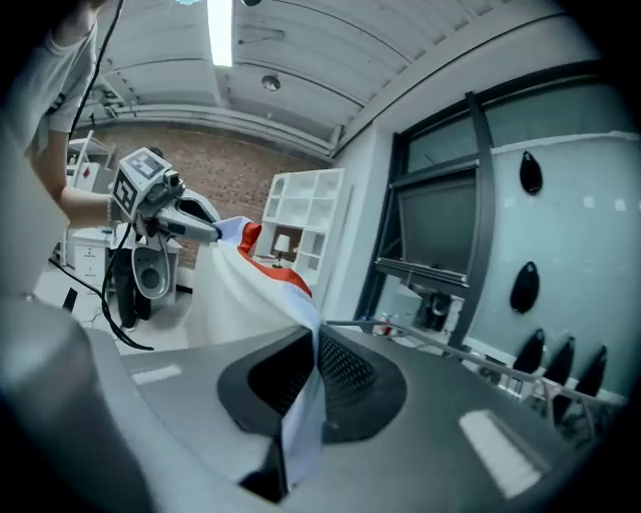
[request] Which is the more faraway one, the point at (334,130) or the point at (382,243)? Reply in plain English.
[reply] the point at (334,130)
[request] What's the depth to the point at (193,255)? Reply in plain English.
[reply] 5.8 ft.
[request] Along the viewing direction, how far away is the point at (345,153)? Reply in plain English.
[reply] The depth is 6.4 ft.
[request] Is the point at (242,150) in excess of 10 ft from the lens? True or false?
[reply] false
[request] Does the point at (242,130) fall at a range of less than 3 ft from the camera? True or false?
[reply] false
